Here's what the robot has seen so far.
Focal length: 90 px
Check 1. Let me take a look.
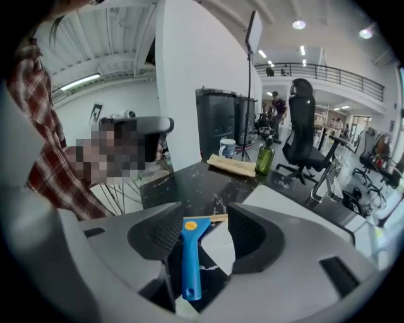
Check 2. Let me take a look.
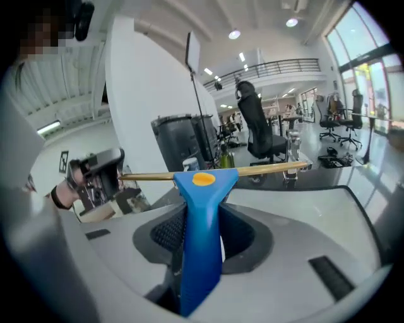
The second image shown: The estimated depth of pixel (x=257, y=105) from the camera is 73 cm.
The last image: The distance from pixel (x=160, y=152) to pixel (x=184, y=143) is 47 cm.
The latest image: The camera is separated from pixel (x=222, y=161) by 38 cm.
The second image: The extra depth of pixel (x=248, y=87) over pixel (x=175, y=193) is 32 cm.
